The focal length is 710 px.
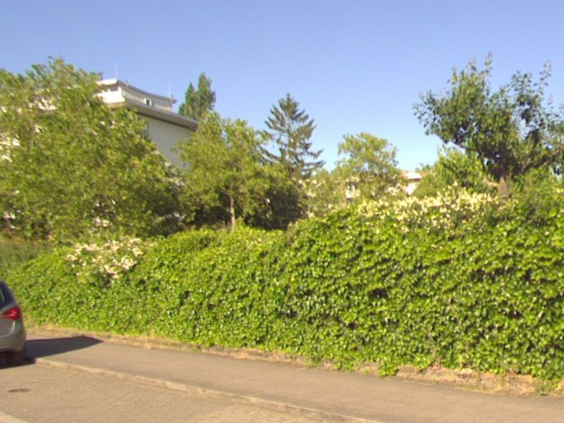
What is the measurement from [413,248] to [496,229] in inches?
46.7

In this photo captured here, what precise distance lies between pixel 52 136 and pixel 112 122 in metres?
7.53

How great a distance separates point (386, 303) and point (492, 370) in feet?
5.91

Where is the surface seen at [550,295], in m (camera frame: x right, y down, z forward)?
(2.70, 0.81, 6.78)

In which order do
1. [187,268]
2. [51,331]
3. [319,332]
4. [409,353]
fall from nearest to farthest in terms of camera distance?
[409,353] → [319,332] → [187,268] → [51,331]

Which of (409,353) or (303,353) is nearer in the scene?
(409,353)

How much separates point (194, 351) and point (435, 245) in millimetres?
5635

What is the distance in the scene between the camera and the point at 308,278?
1012 cm

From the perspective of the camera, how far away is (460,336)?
315 inches

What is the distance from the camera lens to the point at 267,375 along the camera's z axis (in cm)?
908

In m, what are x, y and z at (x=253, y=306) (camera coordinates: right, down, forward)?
(-0.44, 1.50, 11.76)

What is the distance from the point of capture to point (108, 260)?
16.3 meters

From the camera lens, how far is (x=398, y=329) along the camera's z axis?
8883 mm

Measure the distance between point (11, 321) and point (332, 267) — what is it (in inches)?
257

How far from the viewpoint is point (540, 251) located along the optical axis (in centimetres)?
678

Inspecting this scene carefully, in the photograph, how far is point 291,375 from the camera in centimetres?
906

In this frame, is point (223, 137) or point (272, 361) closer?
point (272, 361)

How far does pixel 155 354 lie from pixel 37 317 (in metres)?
8.79

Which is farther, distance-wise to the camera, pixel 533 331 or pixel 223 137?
pixel 223 137

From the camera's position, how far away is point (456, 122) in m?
9.52

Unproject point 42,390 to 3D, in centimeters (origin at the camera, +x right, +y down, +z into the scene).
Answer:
(-318, 237, 1026)

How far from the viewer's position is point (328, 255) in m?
9.68

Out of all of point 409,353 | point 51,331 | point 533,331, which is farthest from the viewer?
point 51,331
